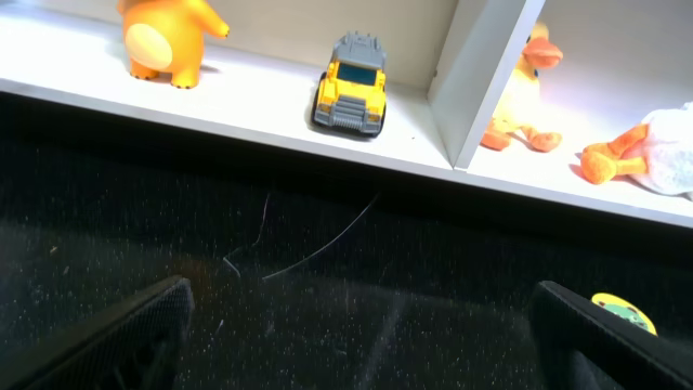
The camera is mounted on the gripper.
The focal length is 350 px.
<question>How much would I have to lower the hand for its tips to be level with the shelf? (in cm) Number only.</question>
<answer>6.1</answer>
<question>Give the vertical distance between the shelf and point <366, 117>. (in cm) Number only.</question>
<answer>2.7</answer>
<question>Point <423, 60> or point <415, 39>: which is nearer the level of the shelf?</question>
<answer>point <423, 60></answer>
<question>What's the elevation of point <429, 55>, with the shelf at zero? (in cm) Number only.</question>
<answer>3.8</answer>
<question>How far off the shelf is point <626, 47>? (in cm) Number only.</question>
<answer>9.6</answer>
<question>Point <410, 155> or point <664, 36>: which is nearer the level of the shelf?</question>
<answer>point <410, 155></answer>
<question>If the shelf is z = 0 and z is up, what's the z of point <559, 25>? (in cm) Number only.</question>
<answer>10.3</answer>
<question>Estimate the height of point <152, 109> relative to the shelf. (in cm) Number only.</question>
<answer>0.0</answer>
